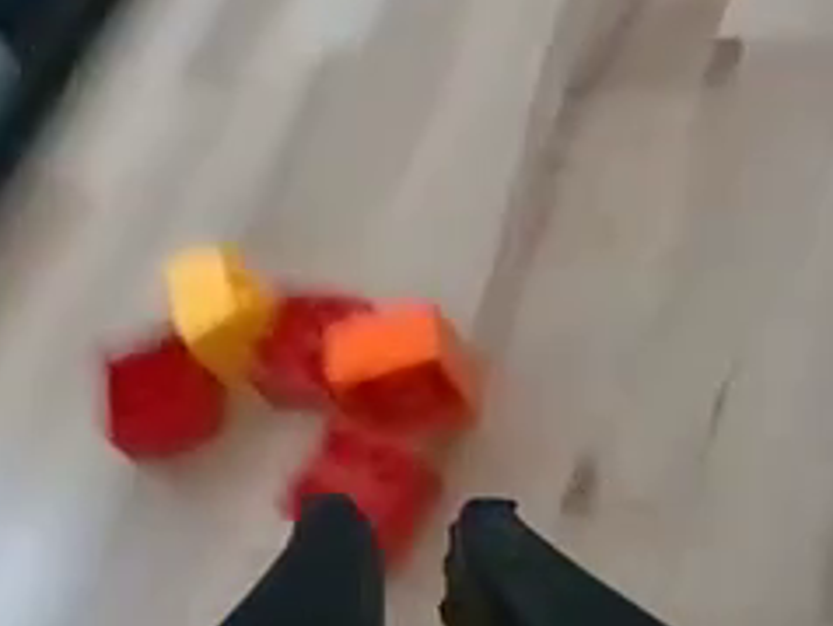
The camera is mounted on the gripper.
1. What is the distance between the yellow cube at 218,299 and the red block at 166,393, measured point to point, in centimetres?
3.3
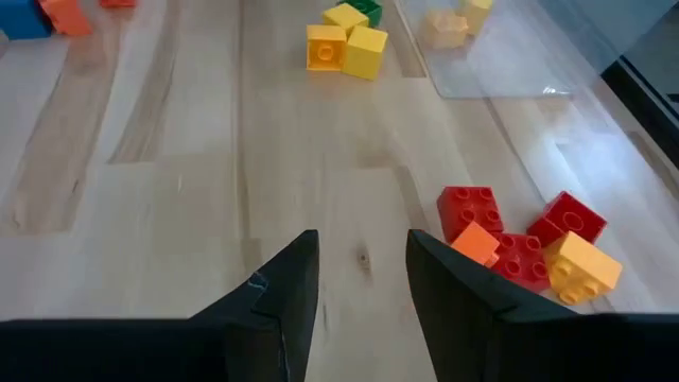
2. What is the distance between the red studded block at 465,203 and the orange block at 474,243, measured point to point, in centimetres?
3.5
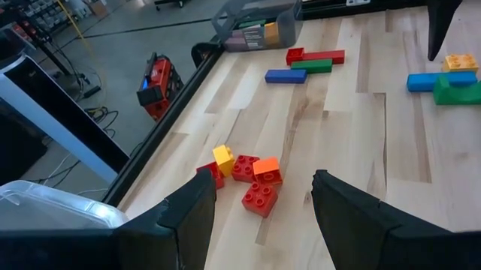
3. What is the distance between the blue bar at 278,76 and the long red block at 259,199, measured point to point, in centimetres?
25.7
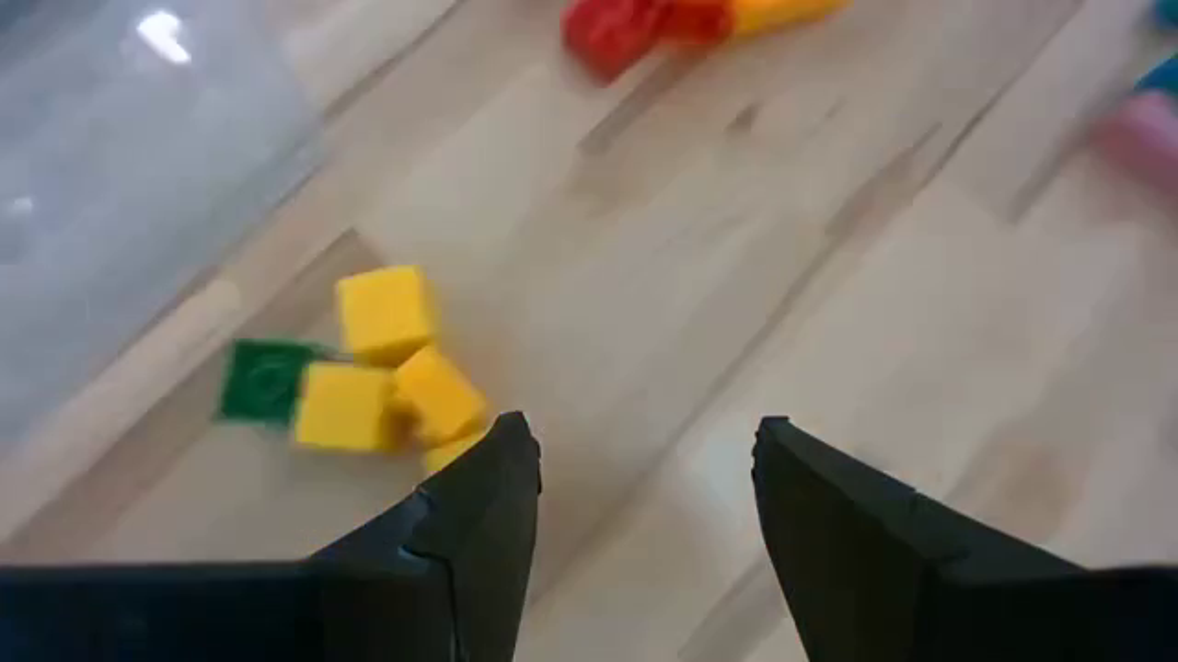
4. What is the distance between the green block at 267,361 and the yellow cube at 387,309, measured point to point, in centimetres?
5.0
